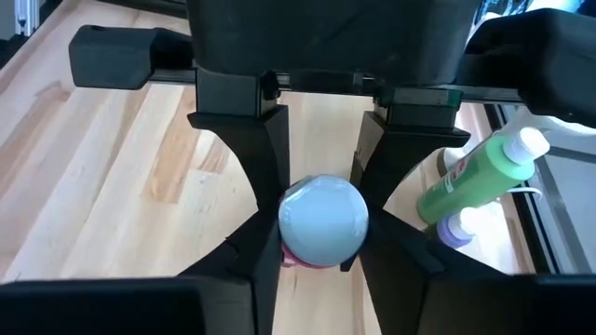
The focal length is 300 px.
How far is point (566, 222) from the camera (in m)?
1.46
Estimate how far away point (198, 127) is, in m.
0.11
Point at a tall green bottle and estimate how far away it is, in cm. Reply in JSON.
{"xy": [495, 167], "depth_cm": 27.8}
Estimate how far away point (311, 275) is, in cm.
33.1
